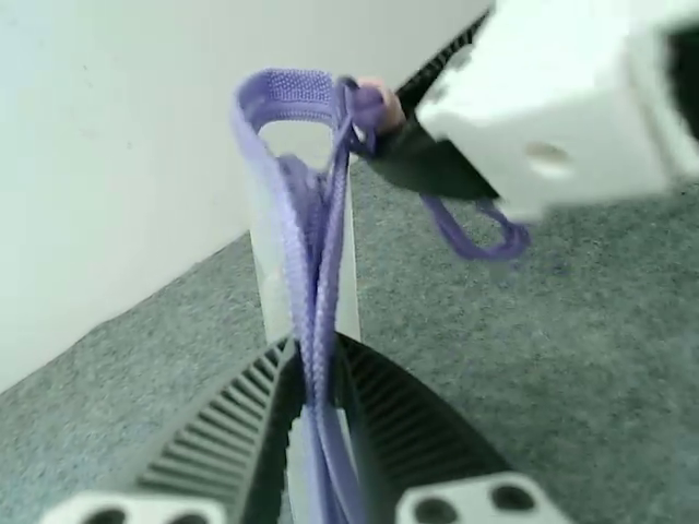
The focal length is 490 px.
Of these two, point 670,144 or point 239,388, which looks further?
point 239,388

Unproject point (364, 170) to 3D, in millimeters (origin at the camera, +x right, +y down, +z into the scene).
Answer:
(16, -89, 478)

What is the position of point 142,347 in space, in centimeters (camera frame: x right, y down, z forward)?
(-17.3, 7.2, 41.7)

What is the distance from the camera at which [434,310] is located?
0.332 m

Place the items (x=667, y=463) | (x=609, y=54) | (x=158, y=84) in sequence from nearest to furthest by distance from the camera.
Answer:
1. (x=609, y=54)
2. (x=667, y=463)
3. (x=158, y=84)

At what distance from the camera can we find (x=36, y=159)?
372mm

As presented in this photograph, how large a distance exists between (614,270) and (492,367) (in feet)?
0.321

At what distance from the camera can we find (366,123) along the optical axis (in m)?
0.165

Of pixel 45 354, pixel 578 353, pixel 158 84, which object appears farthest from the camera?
pixel 45 354

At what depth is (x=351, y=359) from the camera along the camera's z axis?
0.393 feet

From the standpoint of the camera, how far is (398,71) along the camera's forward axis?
47.3 centimetres

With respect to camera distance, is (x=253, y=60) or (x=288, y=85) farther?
(x=253, y=60)

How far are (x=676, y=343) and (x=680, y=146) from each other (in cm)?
21.7

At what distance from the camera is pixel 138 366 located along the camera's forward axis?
402 millimetres

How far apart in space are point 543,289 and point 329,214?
8.84 inches

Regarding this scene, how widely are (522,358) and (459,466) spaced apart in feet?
0.718

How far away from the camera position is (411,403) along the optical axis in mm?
101

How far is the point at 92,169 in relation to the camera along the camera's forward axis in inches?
15.47

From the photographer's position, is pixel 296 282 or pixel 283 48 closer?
pixel 296 282

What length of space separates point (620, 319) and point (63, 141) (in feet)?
1.311

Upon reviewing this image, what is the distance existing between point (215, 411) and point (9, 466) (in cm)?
38.5

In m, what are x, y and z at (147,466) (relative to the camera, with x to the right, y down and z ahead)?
(-0.034, 0.034, 0.083)

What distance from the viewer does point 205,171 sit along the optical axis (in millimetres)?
435
